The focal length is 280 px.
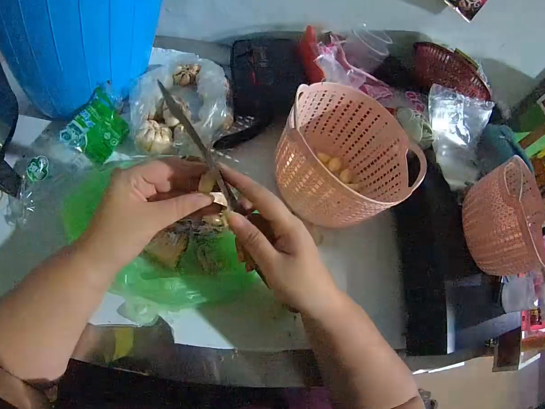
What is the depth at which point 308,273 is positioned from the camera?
0.238m

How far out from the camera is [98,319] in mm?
254

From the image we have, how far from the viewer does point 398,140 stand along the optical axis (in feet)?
1.225

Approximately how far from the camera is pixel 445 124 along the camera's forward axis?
371 mm

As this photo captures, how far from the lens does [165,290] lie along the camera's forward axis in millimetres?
262

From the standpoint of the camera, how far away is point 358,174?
44.3cm

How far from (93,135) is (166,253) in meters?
0.198

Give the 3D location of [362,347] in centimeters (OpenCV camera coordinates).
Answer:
(9.3, 13.7, 24.0)

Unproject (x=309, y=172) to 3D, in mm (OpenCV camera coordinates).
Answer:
(40, -35, 300)

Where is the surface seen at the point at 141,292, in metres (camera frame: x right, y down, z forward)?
(-0.136, 0.092, 0.259)

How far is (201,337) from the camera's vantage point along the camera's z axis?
0.278 metres

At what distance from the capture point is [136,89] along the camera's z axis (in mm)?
340

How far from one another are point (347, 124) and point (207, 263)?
29.3 cm

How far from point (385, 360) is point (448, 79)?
1.459 feet

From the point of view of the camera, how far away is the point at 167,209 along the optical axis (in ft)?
0.724
